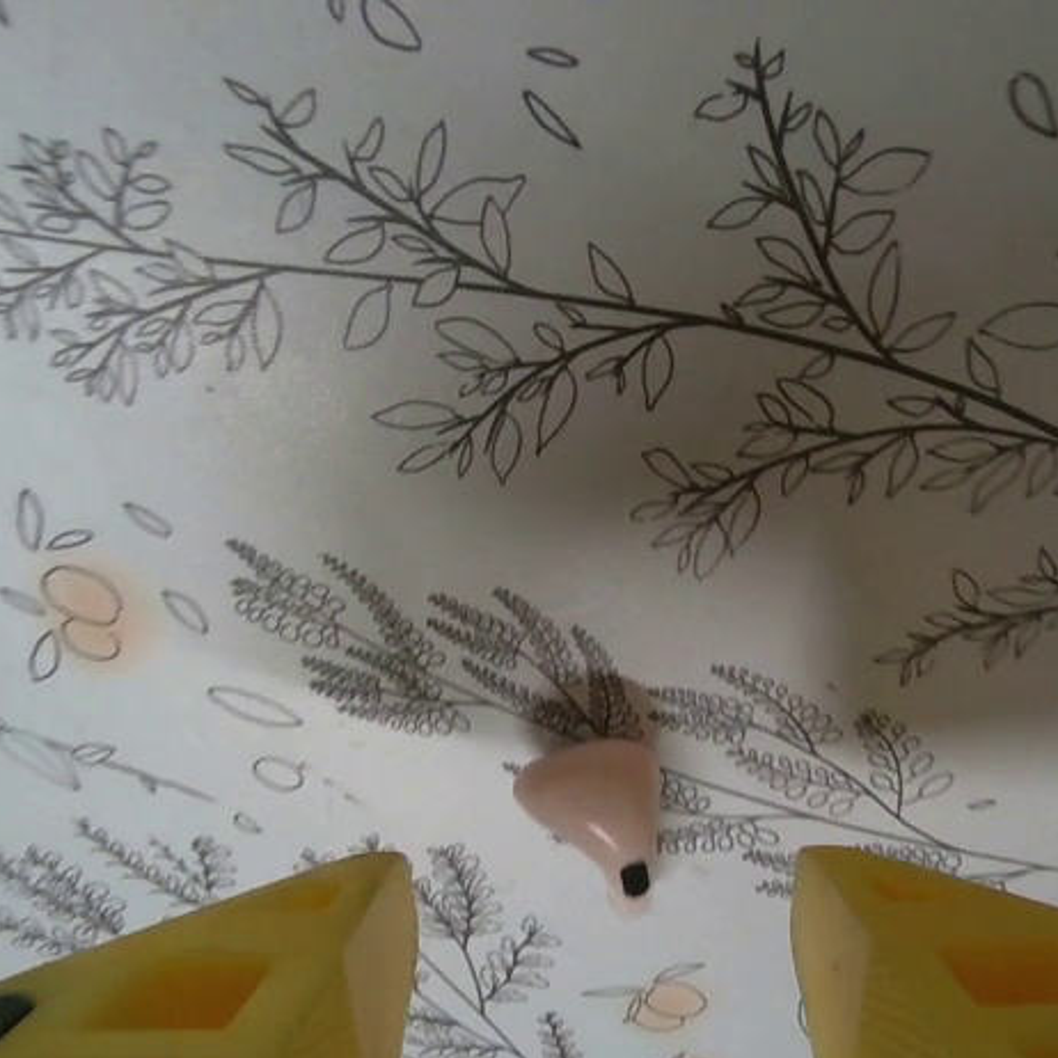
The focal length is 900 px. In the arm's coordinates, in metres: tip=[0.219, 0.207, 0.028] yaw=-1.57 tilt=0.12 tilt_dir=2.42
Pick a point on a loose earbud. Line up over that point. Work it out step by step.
Loose earbud: at (591, 802)
Going straight down, the gripper lands at: (609, 822)
Offset right in the picture ≈ -0.003 m
Offset up in the picture ≈ 0.002 m
Picture right, in the arm's axes = (cos(yaw), sin(yaw)) = (cos(-1.57), sin(-1.57)) = (0.001, -1.000)
Picture up, in the arm's axes = (-sin(yaw), cos(yaw)) = (1.000, 0.001)
Move = offset right × picture right + offset up × picture up = -0.003 × (0.001, -1.000) + 0.002 × (1.000, 0.001) = (0.002, 0.003) m
New position = tip + move = (0.219, 0.207) + (0.002, 0.003) = (0.221, 0.210) m
Length of the move = √(0.002² + 0.003²) = 0.004 m
Lined up to begin with (within 0.02 m)? 0.004 < 0.02, so yes
